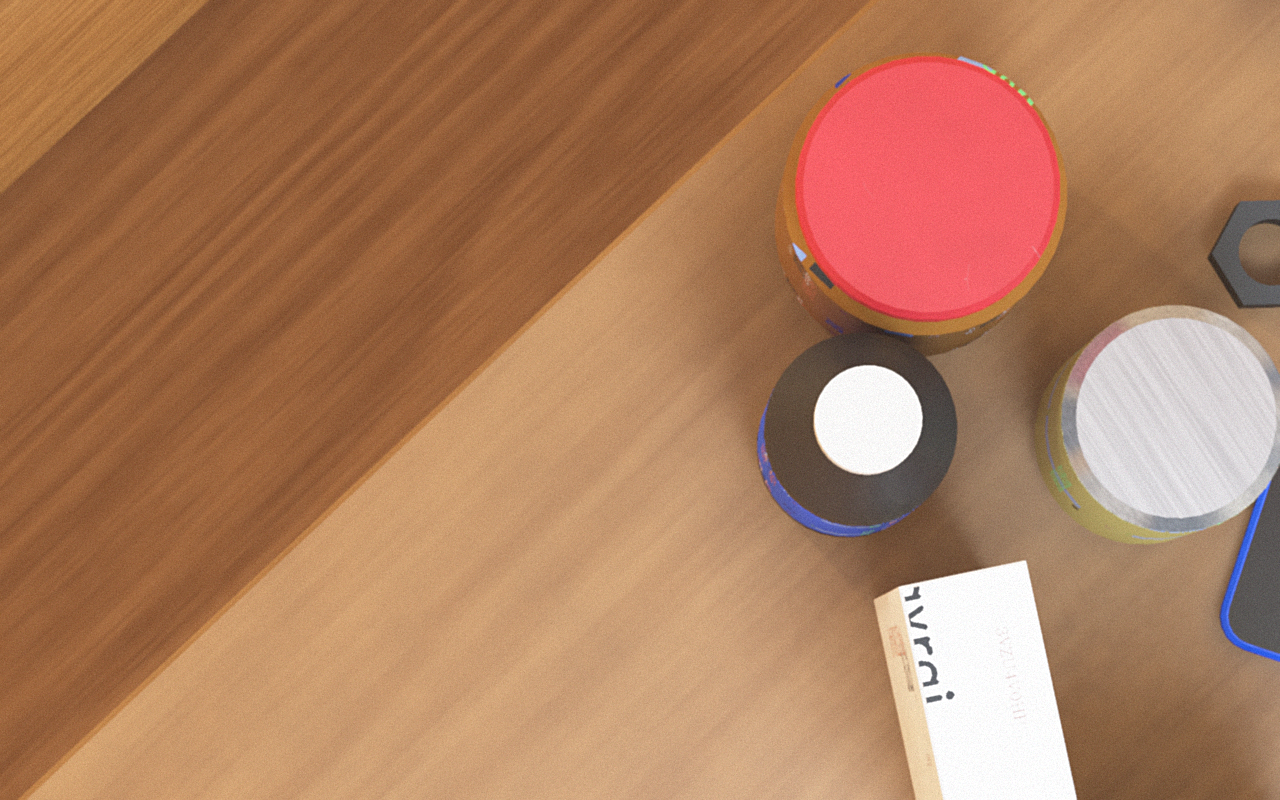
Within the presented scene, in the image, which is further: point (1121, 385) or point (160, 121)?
point (160, 121)

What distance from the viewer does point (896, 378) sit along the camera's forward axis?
162.4 centimetres

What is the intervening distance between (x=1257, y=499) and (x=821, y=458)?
0.649ft

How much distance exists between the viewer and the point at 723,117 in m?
2.663

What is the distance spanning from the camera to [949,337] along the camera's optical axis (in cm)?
170.8

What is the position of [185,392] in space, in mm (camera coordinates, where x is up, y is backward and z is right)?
(3, -2656, -209)

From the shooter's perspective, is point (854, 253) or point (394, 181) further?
point (394, 181)

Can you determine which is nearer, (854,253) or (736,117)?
(854,253)

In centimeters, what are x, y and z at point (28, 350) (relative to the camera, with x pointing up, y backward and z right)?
(2.3, -265.7, -28.1)

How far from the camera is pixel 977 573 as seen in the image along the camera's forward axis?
5.310 ft

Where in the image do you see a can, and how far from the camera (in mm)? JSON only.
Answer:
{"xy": [1160, 426], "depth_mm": 1673}

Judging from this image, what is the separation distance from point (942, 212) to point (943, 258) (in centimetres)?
1.3

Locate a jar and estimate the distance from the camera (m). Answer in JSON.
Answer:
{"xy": [920, 201], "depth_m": 1.666}

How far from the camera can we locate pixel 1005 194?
166.6 centimetres

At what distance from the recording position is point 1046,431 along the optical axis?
1738 mm

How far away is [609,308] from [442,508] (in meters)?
0.081

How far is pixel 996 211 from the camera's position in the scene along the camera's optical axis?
5.466 feet

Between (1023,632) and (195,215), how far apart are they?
109.9 centimetres

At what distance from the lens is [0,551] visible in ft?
8.701
